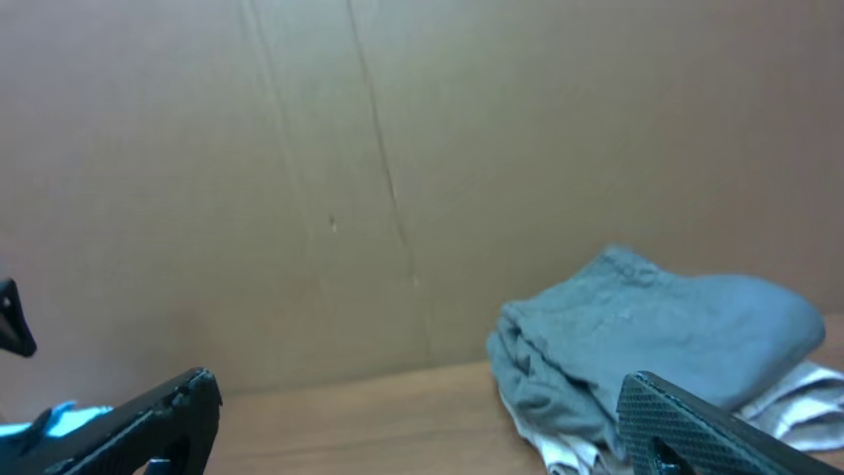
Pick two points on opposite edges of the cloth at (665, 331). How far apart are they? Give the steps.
Real span ≈ 28.8 cm
Opposite edges: (517, 414), (761, 279)
Span in the image = √((761 − 517)² + (414 − 279)²) = 279 px
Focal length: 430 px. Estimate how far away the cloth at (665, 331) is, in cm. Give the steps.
Depth = focal length × real span / span in the image = 430 × 28.8 / 279 = 44.4 cm
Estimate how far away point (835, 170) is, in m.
0.571
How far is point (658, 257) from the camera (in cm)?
61.8
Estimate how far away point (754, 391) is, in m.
0.368
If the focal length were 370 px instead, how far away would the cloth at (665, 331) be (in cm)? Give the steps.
Depth = focal length × real span / span in the image = 370 × 28.8 / 279 = 38.2 cm
